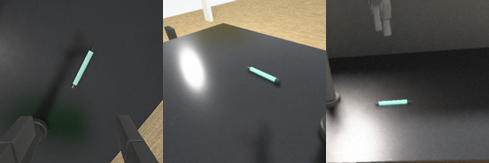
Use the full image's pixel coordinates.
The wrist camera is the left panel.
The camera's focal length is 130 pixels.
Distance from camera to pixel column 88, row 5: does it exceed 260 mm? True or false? true
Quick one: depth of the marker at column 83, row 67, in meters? 0.367 m
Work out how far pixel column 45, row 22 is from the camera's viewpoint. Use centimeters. 34.4 cm
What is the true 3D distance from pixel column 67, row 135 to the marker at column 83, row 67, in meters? 0.255 m
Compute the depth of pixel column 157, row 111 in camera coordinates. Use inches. 44.2 in
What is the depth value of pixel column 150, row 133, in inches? 47.3 in
